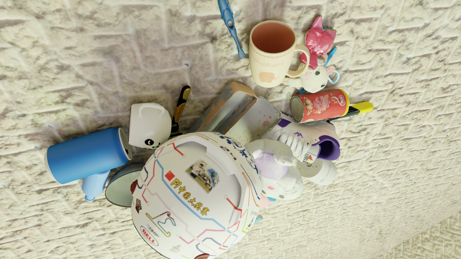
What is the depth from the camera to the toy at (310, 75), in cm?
69.6
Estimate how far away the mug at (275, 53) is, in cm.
60.9
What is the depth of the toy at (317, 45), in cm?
64.5
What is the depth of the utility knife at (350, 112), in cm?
82.9
